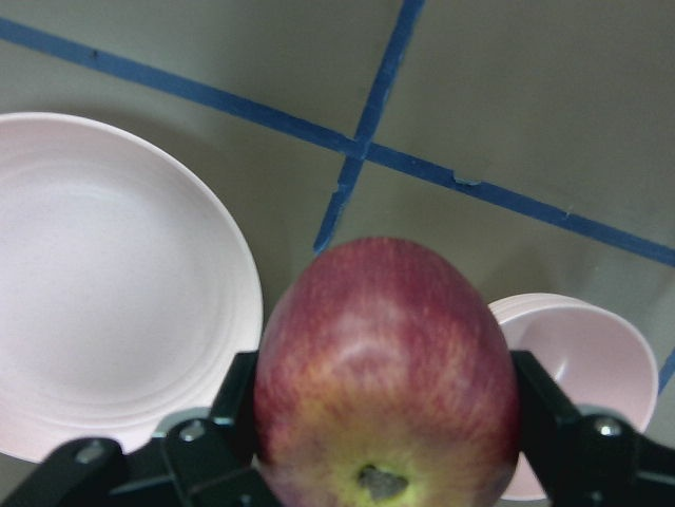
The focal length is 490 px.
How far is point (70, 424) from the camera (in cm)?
29.1
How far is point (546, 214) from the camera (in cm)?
28.3
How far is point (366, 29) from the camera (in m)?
0.25
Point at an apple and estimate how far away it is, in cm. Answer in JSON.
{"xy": [385, 393], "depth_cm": 11.1}
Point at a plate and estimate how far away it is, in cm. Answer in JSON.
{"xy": [132, 296], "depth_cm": 27.7}
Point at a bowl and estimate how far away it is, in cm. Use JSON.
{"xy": [594, 353], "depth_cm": 27.9}
